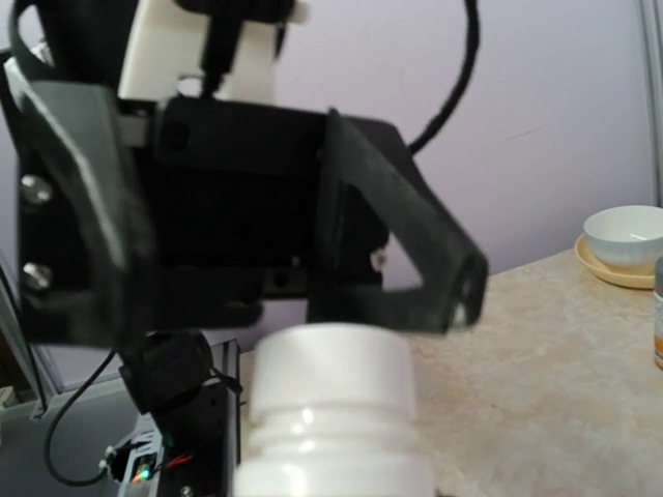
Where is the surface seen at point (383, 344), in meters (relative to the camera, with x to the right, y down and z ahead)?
(0.009, 0.016, 0.085)

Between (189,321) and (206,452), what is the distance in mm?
421

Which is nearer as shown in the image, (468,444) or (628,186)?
(468,444)

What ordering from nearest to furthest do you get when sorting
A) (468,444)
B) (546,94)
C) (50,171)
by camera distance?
(50,171)
(468,444)
(546,94)

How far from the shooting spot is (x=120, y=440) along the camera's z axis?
1.916ft

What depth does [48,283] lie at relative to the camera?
12.1 cm

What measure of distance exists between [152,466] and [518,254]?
0.595m

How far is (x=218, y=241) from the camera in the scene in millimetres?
155

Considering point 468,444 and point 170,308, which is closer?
point 170,308

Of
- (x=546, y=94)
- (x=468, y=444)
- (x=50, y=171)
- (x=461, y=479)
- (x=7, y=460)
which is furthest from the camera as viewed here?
(x=546, y=94)

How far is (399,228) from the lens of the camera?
0.118m

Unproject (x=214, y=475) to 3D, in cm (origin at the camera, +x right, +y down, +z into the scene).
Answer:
(-10.7, 21.8, 48.0)

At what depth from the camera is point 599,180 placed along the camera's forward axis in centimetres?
77.9

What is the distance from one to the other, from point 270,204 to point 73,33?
10.8 centimetres

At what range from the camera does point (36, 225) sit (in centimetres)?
11.9

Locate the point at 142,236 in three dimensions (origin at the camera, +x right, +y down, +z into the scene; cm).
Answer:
(-2.7, -0.2, 7.6)

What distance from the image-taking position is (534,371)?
519mm

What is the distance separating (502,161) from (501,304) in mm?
219

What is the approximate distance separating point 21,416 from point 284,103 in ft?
1.888

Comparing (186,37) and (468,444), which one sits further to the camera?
(468,444)

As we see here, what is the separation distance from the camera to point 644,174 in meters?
0.793

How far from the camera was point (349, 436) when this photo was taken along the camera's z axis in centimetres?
7.4

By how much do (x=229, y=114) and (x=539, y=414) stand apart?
0.431 meters
